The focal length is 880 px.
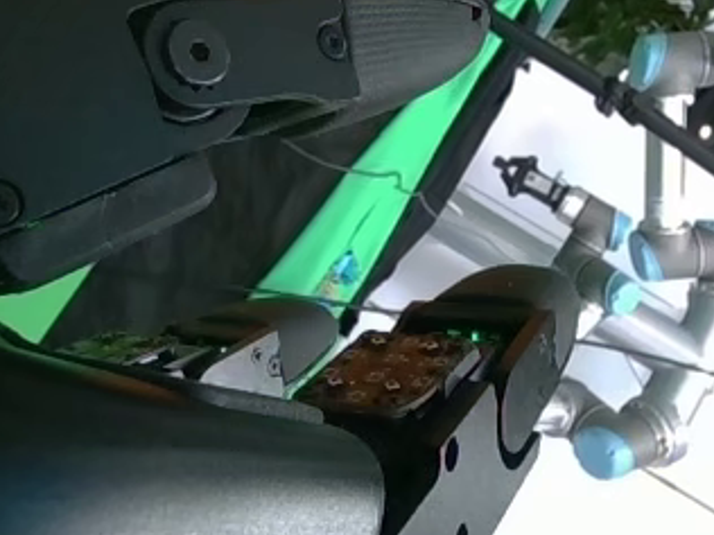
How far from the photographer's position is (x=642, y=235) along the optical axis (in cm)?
179.3

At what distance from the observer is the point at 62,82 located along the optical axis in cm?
7.8

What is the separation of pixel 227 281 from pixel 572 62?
17.86 inches

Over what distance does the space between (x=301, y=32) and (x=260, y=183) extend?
84.8cm

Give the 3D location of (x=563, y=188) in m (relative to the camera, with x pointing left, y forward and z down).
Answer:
(-0.384, 1.607, -0.147)

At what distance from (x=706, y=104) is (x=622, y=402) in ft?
11.613

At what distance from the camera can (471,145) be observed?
1342 mm

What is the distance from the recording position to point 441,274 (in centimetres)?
170.0

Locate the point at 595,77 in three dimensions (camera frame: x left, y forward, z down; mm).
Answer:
(-268, 968, -214)

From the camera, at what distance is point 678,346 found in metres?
1.790

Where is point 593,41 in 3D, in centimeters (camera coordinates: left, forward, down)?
(-111.1, 404.1, -106.3)

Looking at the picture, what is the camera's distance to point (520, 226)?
5.732 ft

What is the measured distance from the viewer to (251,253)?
0.920 m

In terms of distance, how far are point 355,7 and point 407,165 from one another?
1001 millimetres

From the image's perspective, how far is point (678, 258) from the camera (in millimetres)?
1769

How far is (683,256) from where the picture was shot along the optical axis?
176.8cm
